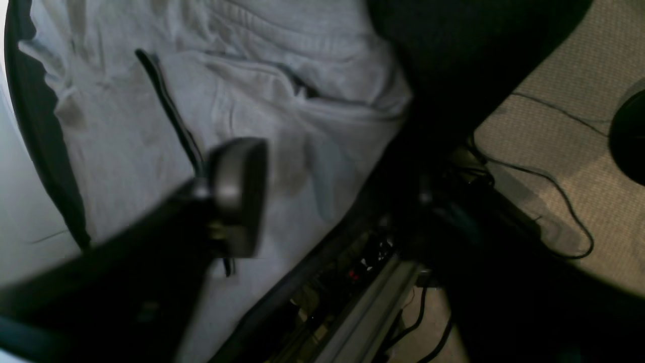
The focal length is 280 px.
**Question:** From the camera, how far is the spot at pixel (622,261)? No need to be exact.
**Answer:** 53 cm, roughly.

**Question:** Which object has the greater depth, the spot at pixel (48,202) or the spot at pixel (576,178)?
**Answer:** It's the spot at pixel (48,202).

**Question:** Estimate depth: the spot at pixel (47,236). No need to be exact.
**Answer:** The depth is 63 cm.

